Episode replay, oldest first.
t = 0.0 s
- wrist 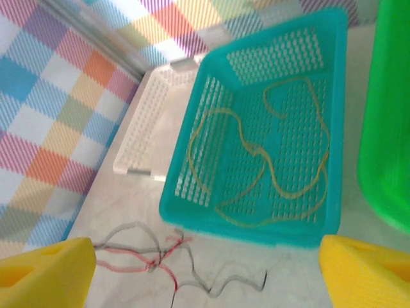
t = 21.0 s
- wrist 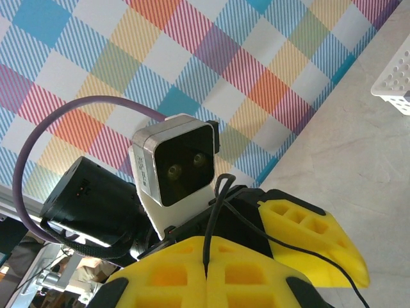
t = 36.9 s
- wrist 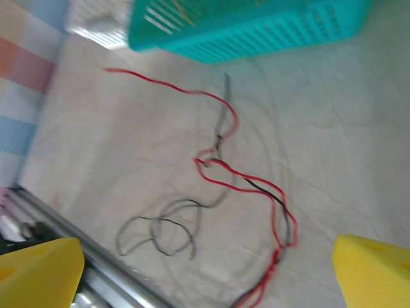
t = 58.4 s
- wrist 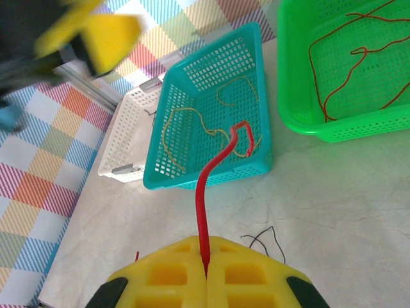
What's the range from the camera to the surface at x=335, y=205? about 14.6 in
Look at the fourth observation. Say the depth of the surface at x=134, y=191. about 26.4 in
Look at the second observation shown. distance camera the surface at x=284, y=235 about 5.8 in
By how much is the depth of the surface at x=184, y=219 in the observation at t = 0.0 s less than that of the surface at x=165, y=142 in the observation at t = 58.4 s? 7.1 in
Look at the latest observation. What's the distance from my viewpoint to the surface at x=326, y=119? about 17.2 in
